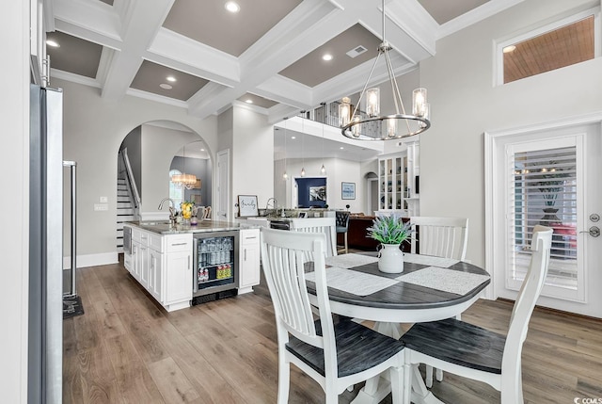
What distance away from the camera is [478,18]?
138 inches

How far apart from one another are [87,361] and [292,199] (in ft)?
34.1

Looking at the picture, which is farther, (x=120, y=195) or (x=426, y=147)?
(x=120, y=195)

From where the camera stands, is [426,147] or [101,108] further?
[101,108]

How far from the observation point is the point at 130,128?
223 inches

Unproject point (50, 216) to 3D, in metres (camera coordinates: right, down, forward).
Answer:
(-1.02, 0.06, 1.19)

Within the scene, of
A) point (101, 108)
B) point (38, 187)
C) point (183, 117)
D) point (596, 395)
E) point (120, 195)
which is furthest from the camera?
point (120, 195)

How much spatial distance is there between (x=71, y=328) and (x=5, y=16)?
309 cm

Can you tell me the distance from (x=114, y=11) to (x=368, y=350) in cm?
429

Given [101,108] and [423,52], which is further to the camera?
[101,108]

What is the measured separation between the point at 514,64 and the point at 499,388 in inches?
144

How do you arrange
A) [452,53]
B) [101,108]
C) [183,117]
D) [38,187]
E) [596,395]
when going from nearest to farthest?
1. [38,187]
2. [596,395]
3. [452,53]
4. [101,108]
5. [183,117]

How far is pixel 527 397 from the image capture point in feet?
5.77

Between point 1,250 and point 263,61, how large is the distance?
12.9 ft

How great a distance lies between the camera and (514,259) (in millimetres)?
3393

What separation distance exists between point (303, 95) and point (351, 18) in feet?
8.27

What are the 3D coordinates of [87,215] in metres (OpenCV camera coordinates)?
(-3.87, 0.24, 5.29)

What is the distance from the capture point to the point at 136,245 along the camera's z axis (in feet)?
13.2

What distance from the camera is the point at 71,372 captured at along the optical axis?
2.06 meters

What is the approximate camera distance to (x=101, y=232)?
17.8 feet

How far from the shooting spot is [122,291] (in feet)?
12.7

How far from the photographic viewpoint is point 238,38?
3863 millimetres

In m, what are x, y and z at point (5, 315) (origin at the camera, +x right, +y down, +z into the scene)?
(-0.61, 0.23, 0.60)
